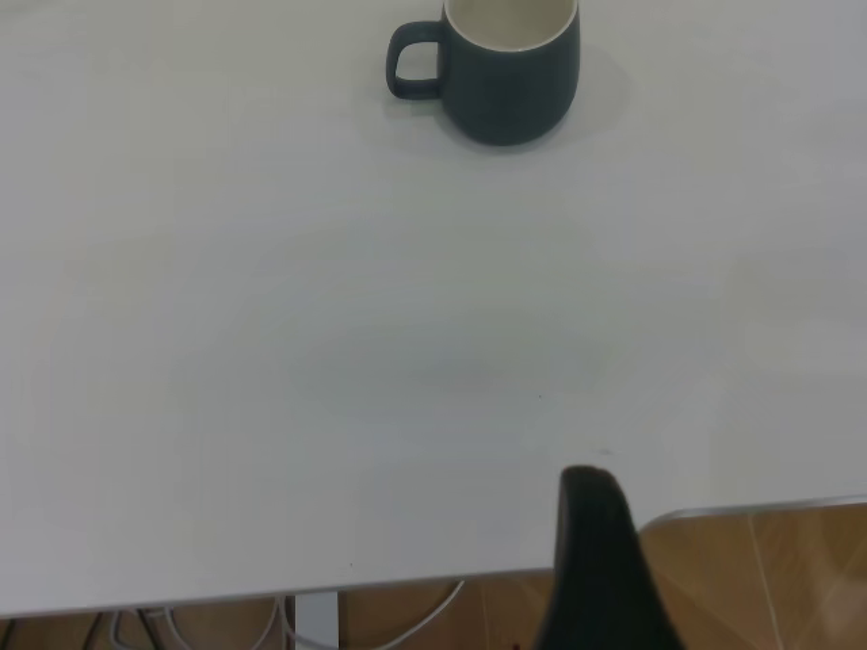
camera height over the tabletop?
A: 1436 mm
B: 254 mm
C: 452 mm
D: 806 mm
C
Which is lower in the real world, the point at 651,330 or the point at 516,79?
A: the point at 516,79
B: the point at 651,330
B
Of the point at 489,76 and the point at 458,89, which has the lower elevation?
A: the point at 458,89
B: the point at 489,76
A
